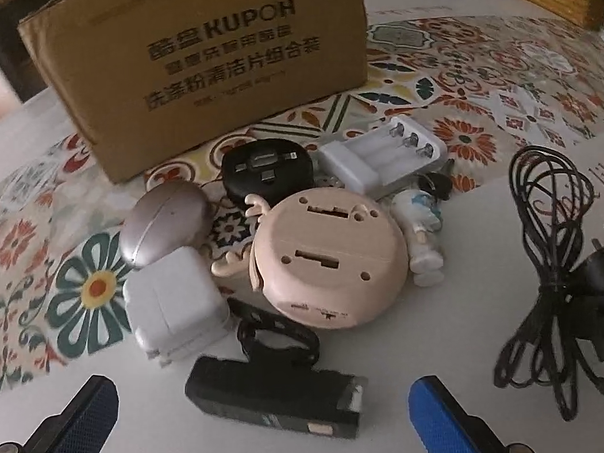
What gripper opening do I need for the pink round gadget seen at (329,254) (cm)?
7.0
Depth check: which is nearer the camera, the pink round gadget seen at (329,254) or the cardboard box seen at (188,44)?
pink round gadget
